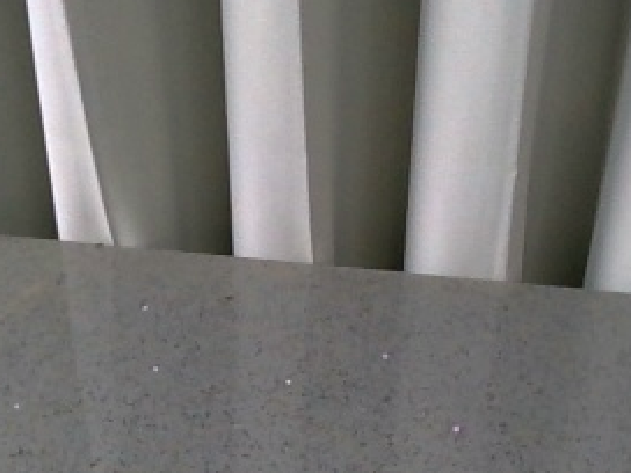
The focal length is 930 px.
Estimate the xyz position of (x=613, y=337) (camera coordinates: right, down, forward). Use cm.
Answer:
(19.6, 6.7, 60.7)

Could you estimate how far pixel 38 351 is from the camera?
0.58 metres

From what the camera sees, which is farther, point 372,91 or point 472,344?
point 372,91

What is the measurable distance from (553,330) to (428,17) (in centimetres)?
21.9

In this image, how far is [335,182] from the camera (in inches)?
26.64

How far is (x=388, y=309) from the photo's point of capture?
0.64 m

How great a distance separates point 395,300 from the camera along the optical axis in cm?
65.1

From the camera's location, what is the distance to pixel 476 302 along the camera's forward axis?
0.65m

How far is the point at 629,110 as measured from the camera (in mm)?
620

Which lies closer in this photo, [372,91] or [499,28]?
[499,28]

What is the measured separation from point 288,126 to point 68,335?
20.3 cm

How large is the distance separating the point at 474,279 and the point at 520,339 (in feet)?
0.28

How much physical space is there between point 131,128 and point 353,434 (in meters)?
0.29

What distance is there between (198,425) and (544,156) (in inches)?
12.09

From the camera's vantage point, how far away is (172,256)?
0.71 m

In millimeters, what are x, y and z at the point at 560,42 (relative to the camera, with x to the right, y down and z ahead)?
(157, -123, 610)

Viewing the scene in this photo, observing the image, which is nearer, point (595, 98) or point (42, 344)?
point (42, 344)

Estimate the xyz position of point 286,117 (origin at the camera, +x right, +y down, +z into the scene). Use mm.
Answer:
(-20, -79, 635)

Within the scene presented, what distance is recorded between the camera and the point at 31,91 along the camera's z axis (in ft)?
2.31

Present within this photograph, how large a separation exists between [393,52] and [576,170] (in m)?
0.15

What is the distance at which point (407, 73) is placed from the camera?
66.4cm
